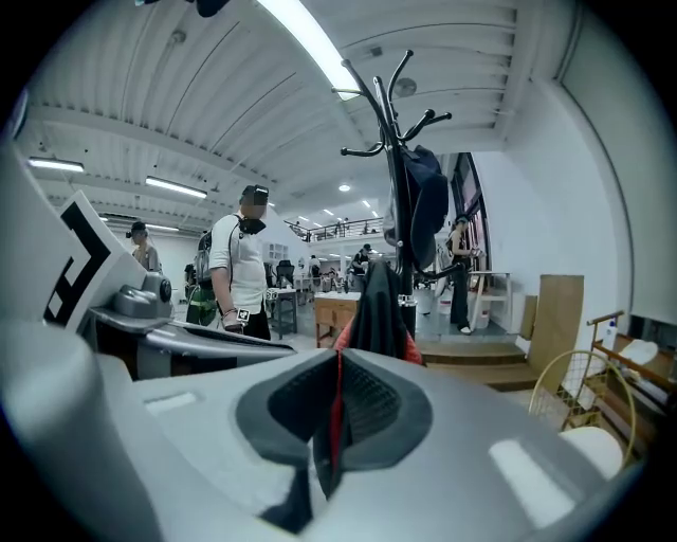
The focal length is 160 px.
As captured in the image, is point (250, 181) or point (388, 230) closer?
point (388, 230)

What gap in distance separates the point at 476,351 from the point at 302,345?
7.217ft

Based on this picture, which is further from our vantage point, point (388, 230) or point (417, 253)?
point (388, 230)

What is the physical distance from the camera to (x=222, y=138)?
148.2cm

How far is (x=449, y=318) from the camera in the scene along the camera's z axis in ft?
7.180

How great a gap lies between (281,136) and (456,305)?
320.2 cm

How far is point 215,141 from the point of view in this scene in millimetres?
1496

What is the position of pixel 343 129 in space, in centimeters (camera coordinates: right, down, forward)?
(4.3, -168.9, 156.7)

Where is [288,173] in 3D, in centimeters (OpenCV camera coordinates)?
(-92.1, -171.6, 252.6)

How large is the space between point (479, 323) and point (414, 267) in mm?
2223

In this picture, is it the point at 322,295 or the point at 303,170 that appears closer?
the point at 322,295

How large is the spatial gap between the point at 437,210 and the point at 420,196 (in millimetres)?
43

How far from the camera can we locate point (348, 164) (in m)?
2.243

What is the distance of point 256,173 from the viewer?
93.81 inches

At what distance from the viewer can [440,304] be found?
254.3cm

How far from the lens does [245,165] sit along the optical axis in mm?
2155

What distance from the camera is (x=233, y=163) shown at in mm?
2010
